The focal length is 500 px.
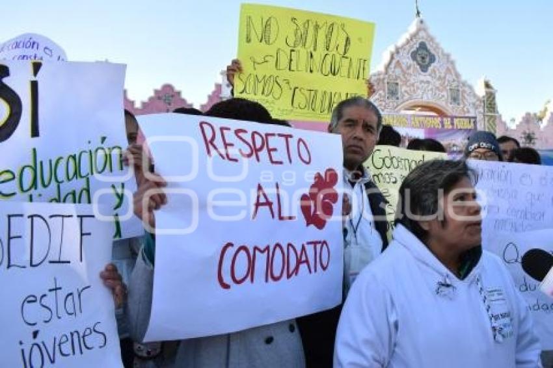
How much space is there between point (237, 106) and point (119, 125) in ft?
1.55

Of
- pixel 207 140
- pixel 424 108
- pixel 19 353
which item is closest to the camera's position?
pixel 19 353

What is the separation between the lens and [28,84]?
1690 millimetres

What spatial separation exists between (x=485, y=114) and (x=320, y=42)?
628 inches

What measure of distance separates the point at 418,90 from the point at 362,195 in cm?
1548

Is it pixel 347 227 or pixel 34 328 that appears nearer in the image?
pixel 34 328

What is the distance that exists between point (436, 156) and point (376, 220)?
1472mm

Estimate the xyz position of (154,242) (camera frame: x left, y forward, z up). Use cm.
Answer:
(40, 166, -19)

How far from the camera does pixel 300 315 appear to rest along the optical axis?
6.34ft

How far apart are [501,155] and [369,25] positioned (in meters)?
1.44

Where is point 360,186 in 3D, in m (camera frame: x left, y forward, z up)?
(-0.40, 2.40, -0.01)

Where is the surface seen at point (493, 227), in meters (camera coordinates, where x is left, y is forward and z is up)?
(-1.34, 3.11, -0.27)

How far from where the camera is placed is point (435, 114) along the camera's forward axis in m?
16.2

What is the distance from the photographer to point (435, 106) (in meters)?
17.1

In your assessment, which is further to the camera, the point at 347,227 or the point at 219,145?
the point at 347,227

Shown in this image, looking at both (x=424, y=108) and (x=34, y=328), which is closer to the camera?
(x=34, y=328)

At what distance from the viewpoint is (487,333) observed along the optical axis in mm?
1786

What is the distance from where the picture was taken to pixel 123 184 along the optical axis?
5.87 feet

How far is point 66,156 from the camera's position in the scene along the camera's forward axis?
1.77m

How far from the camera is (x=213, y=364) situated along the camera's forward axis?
5.72ft

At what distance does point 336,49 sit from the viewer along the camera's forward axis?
341 cm

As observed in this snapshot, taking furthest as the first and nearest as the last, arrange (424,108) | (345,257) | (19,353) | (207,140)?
(424,108)
(345,257)
(207,140)
(19,353)

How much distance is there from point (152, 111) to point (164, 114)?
13.7 m
